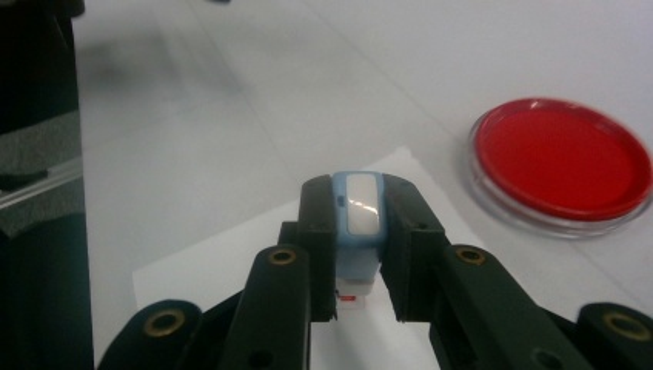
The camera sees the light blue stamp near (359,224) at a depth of 8.0 centimeters.
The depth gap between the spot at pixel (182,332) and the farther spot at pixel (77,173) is 106.9 centimeters.
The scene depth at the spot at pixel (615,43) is 22.8 centimeters.
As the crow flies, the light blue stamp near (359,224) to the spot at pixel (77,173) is 134.2 centimeters.
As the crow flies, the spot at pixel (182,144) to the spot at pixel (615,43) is 29.6 centimeters.
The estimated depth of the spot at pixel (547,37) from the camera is 23.9 centimeters.
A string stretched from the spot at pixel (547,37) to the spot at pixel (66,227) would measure 41.0 centimeters.
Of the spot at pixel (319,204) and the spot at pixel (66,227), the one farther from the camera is the spot at pixel (66,227).
